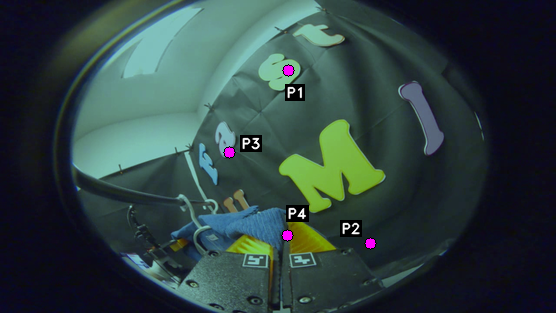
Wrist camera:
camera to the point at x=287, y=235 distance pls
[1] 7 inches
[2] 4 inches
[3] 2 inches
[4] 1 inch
2
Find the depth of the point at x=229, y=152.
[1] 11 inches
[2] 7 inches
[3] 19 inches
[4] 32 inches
4
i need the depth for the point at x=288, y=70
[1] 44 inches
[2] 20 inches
2
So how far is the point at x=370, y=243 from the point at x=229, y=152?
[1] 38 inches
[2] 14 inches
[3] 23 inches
1
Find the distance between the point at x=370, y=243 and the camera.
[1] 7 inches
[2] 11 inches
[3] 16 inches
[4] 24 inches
3
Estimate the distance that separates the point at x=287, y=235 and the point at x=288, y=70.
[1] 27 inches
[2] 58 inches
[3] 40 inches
1
